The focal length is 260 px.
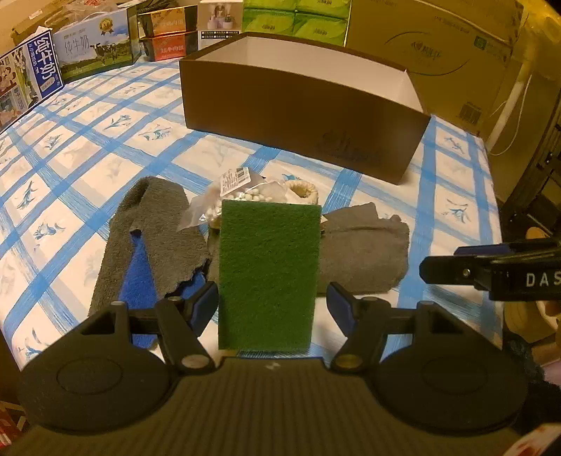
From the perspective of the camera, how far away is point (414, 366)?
0.052 m

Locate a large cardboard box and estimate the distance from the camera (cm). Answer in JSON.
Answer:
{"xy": [438, 46], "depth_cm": 40.1}

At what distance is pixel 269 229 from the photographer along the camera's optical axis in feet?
0.466

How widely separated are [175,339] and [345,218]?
0.232 m

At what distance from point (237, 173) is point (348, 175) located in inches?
6.76

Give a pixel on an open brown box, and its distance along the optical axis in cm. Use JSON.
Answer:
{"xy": [301, 108], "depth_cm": 30.8}

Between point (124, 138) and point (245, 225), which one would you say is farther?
point (124, 138)

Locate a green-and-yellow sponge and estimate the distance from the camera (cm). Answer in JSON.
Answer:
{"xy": [268, 276], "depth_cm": 14.3}

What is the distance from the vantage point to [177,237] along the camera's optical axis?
0.695 ft

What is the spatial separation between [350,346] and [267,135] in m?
0.330

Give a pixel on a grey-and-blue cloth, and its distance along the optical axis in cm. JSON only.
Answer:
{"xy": [151, 239], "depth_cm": 21.1}

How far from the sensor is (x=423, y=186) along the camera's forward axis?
0.348m

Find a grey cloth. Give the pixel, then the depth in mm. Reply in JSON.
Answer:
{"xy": [361, 253], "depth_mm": 228}

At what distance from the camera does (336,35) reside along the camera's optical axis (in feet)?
1.701

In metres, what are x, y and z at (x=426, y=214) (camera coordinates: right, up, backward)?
(0.210, 0.011, -0.312)

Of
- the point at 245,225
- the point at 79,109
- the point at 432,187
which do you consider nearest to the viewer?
the point at 245,225

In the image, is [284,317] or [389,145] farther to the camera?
[389,145]

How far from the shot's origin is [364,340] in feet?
0.228

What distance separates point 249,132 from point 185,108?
0.362ft

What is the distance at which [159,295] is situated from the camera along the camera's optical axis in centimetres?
18.7

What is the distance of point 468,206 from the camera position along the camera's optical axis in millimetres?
331

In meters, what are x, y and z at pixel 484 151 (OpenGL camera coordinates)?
(0.505, 0.169, -0.456)
